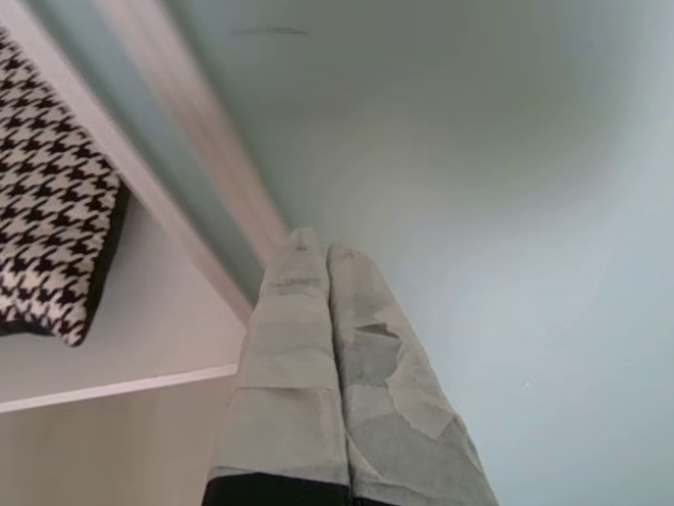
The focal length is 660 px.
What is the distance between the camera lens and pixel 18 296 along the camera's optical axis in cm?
46.2

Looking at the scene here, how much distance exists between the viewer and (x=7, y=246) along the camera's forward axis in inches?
18.20

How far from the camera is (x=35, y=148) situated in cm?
51.3

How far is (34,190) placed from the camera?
1.609ft

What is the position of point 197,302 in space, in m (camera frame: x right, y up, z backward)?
(-0.117, -0.041, -0.533)

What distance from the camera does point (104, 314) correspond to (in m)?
0.547

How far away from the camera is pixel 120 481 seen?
3.160 ft

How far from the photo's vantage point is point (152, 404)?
1014 millimetres

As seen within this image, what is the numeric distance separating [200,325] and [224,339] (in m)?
0.028

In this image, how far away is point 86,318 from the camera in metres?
0.454

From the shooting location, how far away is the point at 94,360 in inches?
20.71

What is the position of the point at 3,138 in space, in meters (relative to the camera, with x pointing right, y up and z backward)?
(-0.277, 0.096, -0.521)

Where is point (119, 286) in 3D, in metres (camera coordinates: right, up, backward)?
(-0.192, -0.029, -0.558)
